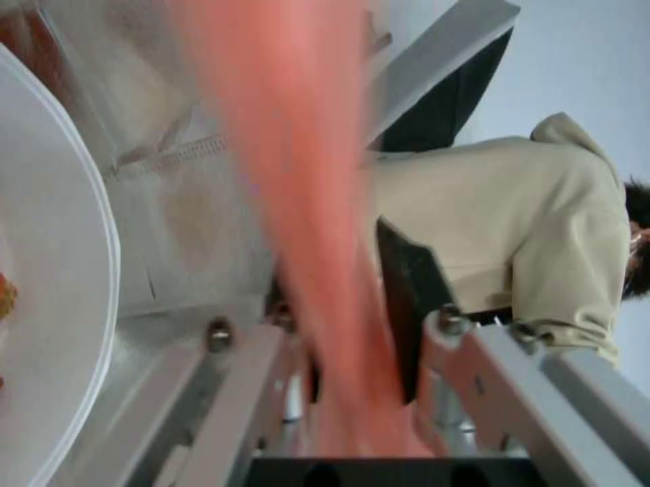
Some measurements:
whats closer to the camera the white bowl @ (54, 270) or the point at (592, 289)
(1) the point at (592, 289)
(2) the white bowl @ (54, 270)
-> (2) the white bowl @ (54, 270)
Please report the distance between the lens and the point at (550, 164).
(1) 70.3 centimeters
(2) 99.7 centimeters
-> (1) 70.3 centimeters
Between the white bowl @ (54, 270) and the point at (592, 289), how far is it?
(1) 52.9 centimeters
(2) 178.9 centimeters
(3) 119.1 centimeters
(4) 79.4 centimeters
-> (4) 79.4 centimeters
